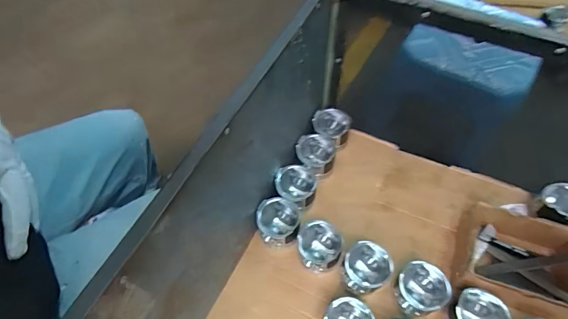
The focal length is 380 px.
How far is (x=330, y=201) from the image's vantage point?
83.0cm

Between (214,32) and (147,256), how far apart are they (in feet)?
4.374

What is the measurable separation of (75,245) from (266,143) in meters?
0.323

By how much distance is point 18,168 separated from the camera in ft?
1.129

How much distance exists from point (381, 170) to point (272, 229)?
0.295 meters

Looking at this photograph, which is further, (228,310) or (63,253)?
(228,310)

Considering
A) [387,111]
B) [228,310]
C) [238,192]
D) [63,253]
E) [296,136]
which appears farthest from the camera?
[387,111]

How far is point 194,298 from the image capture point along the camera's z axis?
0.610 m

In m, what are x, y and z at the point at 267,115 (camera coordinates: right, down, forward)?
(-0.027, -0.071, 0.614)

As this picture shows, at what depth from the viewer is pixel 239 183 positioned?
608 millimetres

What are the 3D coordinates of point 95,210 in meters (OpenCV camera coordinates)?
(-0.328, 0.089, 0.658)

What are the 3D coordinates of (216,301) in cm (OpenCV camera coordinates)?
(-12.6, 26.4, 70.6)

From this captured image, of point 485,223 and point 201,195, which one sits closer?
point 201,195

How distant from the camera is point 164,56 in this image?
1.680 meters

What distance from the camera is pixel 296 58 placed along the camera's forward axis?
2.062ft

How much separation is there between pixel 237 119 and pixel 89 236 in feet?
0.869

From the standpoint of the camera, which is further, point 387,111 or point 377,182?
point 387,111

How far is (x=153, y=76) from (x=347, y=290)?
136.7 centimetres

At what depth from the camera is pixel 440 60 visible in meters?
0.909

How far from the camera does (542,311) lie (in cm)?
67.6

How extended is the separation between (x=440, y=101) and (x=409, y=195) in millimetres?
354

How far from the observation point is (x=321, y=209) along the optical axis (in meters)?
0.825

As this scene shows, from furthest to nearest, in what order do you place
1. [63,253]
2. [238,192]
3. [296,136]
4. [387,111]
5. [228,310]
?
[387,111] → [296,136] → [228,310] → [238,192] → [63,253]
